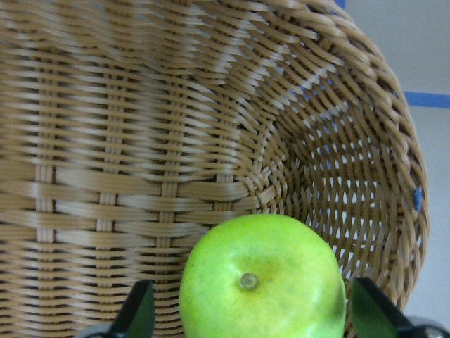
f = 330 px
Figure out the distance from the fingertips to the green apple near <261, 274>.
Distance is 0.6 inches.
